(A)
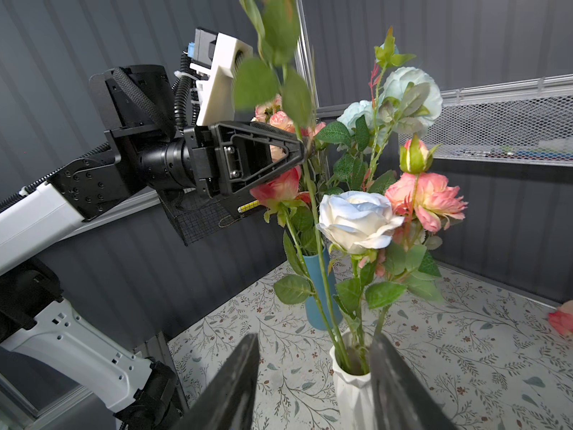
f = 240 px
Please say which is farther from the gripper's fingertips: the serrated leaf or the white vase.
white vase

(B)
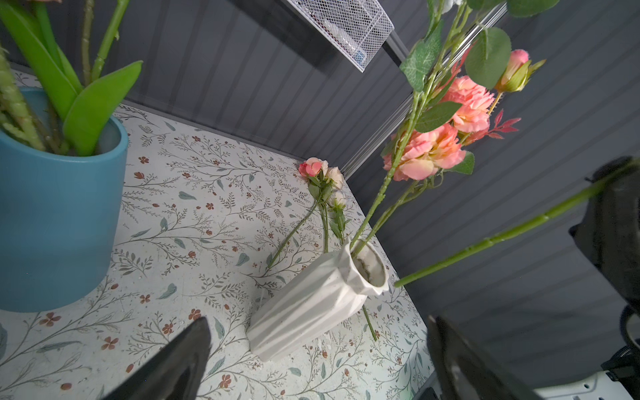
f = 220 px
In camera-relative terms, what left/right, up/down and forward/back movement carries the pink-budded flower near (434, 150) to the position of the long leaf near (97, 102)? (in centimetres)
27.3 to the left, then 2.1 up, then 5.9 back

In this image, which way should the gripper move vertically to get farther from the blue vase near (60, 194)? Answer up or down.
down

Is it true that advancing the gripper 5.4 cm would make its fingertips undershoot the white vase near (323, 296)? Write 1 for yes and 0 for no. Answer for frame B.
1

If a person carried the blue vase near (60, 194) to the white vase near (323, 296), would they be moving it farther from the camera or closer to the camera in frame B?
farther

